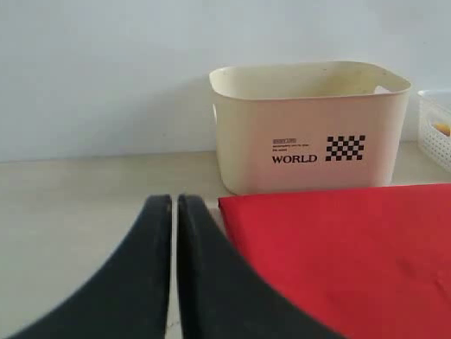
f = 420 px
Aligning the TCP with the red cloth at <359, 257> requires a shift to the right.
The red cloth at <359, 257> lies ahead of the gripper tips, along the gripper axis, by 9.8 inches.
